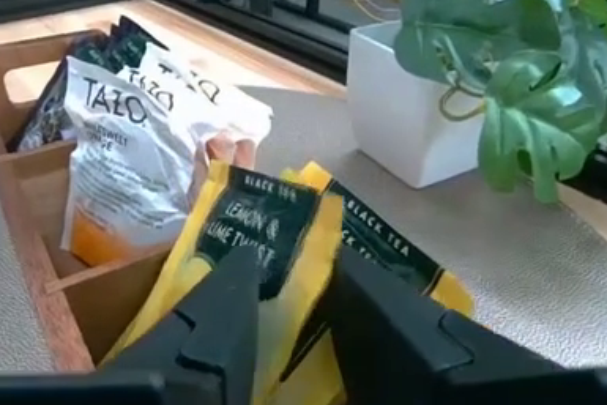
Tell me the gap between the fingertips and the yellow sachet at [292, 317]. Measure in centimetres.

1.4 centimetres

